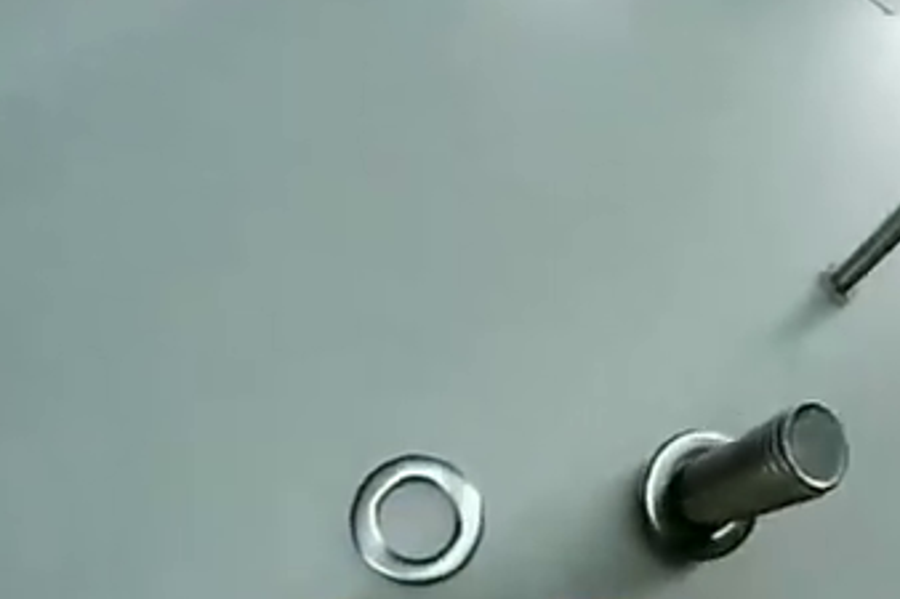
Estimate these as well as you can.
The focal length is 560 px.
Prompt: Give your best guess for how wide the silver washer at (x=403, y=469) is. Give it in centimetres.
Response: I'd estimate 3.6 cm.

